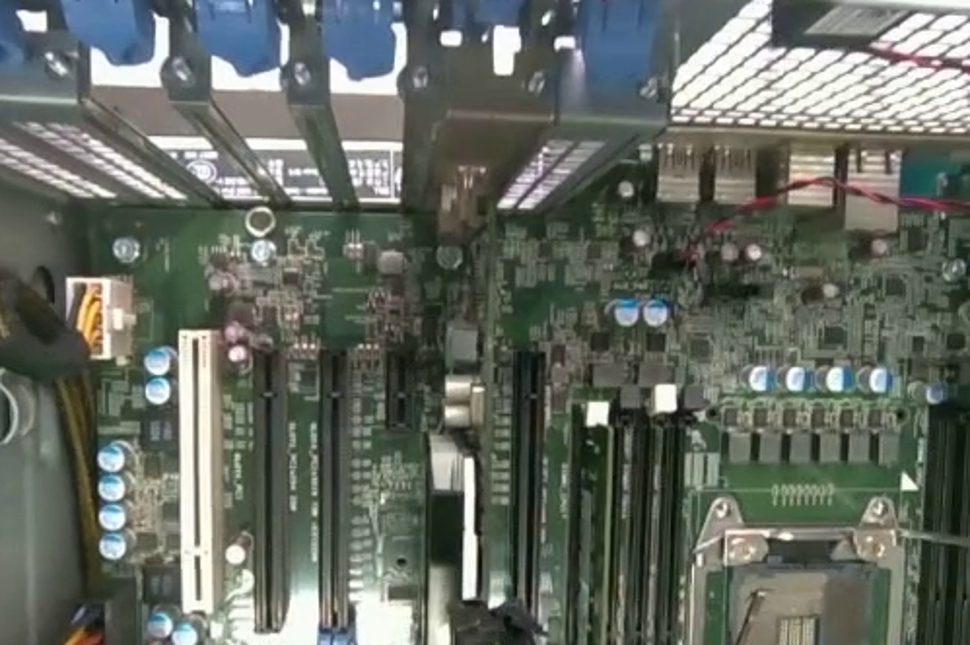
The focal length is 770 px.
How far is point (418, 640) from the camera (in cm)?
25.0
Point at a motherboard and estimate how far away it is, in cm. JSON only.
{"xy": [640, 426], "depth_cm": 24.8}
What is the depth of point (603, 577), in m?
0.25
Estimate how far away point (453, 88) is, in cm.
13.5
